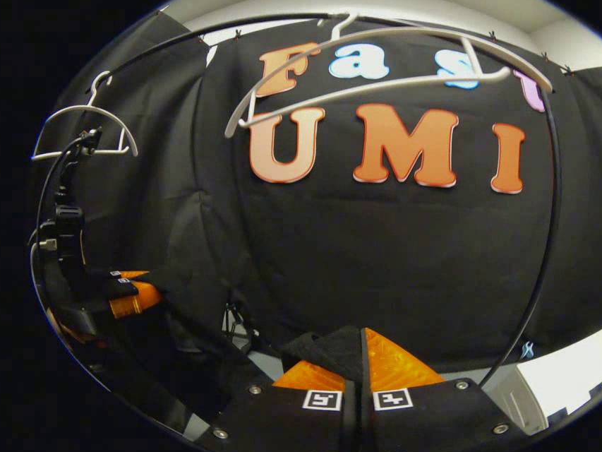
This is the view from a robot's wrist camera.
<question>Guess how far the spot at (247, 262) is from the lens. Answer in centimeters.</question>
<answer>About 98.9 centimeters.</answer>
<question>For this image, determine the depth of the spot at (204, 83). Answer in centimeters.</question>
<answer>About 79.5 centimeters.</answer>
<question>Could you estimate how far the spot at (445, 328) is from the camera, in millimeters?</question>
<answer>About 793 millimeters.</answer>
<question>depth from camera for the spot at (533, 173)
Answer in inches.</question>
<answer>About 20.8 inches.</answer>
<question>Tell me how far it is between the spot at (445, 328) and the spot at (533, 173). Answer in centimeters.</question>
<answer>About 89.9 centimeters.</answer>
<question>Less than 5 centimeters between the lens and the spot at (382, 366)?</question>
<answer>No.</answer>
